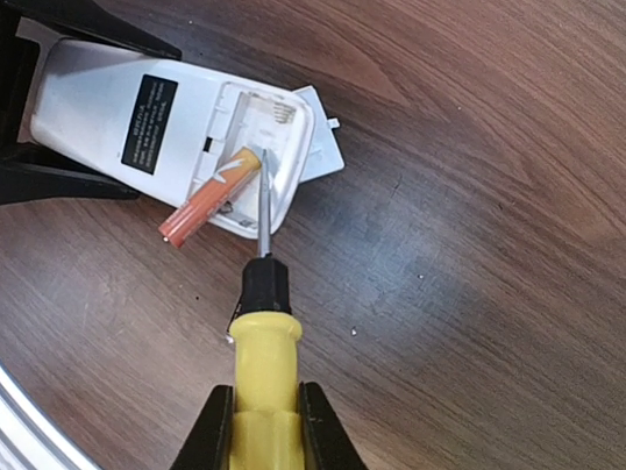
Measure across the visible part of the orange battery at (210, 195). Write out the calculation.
Real size ≈ 4.3 cm
Endpoints: (166, 239), (255, 153)
Size in pixels = √((255 − 166)² + (239 − 153)²) = 124 px
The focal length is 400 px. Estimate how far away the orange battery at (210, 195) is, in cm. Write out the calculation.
Depth = focal length × real size / size in pixels = 400 × 4.3 / 124 = 13.9 cm
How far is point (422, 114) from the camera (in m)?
0.198
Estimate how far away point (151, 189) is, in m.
0.148
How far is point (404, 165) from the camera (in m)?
0.193
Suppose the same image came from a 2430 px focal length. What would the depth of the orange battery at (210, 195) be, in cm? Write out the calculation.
Depth = focal length × real size / size in pixels = 2430 × 4.3 / 124 = 84.3 cm
